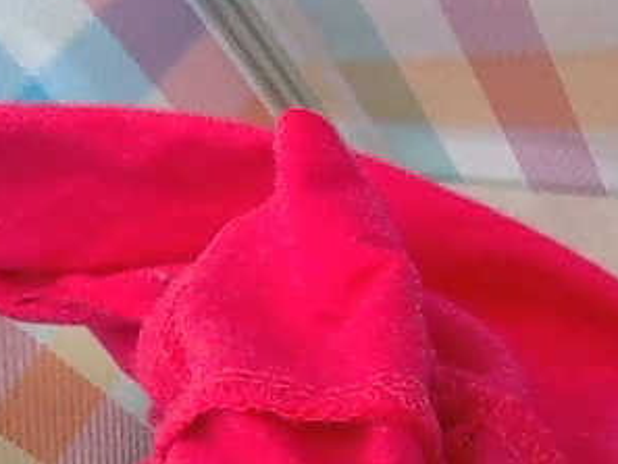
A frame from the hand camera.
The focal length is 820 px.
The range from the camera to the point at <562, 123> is 72.2 centimeters.
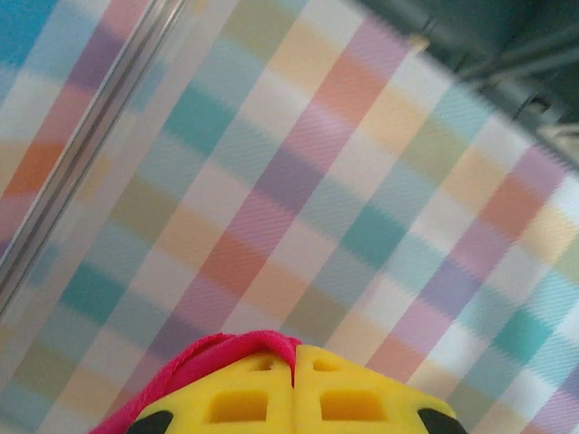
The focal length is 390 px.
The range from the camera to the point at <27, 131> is 47.3 centimeters.
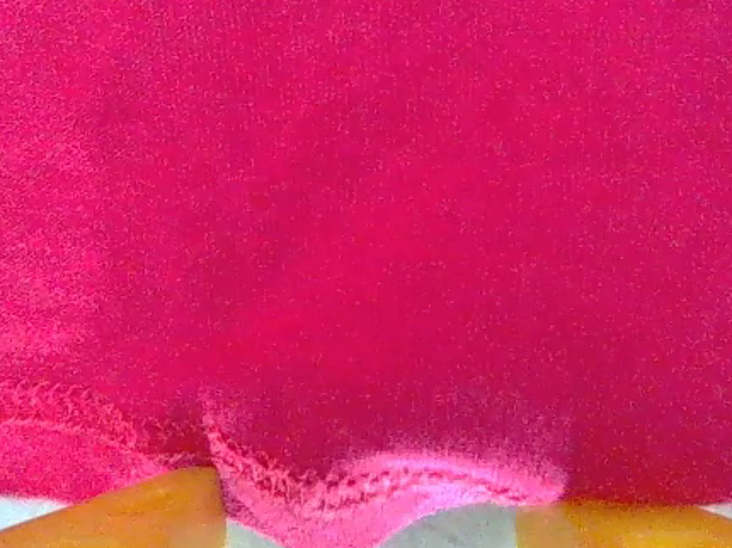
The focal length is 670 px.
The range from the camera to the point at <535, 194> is 8.0 centimeters.
